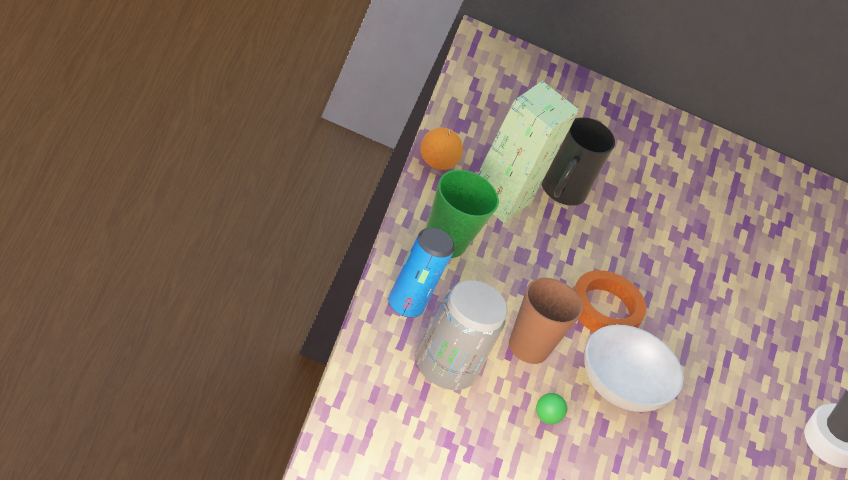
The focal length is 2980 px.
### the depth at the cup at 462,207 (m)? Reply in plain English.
The z-distance from the camera to the cup at 462,207 is 4.23 m.

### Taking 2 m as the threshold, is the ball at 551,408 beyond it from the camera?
Yes.

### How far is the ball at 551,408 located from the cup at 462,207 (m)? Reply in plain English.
distance from the ball at 551,408 to the cup at 462,207 is roughly 0.36 m

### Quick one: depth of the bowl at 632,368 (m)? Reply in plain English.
The z-distance from the camera to the bowl at 632,368 is 4.18 m.

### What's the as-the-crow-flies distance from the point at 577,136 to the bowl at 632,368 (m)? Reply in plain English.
In the real scene, the point at 577,136 and the bowl at 632,368 are separated by 0.39 m, point to point.

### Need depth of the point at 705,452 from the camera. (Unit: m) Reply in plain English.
The point at 705,452 lies at roughly 4.12 m from the camera.

